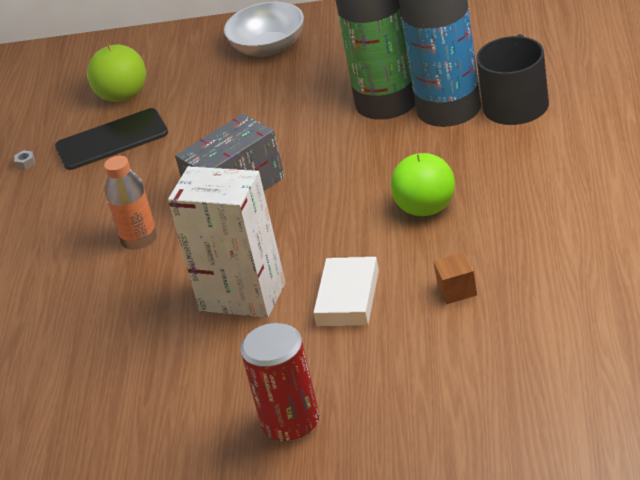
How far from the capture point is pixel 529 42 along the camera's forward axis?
7.192ft

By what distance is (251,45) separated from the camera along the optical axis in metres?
2.38

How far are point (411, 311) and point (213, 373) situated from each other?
0.24 meters

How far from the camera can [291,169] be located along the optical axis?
2.19m

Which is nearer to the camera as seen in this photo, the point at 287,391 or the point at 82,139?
the point at 287,391

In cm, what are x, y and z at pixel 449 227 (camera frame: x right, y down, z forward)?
(16.0, -1.5, 204.1)

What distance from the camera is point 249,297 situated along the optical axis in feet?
6.41

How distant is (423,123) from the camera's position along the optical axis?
2.22m

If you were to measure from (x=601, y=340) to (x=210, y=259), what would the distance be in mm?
461

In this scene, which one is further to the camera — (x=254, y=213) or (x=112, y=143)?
(x=112, y=143)

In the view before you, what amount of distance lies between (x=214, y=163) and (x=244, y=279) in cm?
21.9

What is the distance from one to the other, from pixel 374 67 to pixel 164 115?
0.34 meters

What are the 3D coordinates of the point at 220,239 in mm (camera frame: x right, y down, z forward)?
(-115, -1, 1905)

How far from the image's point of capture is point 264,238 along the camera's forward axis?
1936mm

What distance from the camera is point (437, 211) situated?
6.709 ft

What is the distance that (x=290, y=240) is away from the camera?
6.807 ft

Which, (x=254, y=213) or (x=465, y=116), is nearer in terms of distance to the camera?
(x=254, y=213)
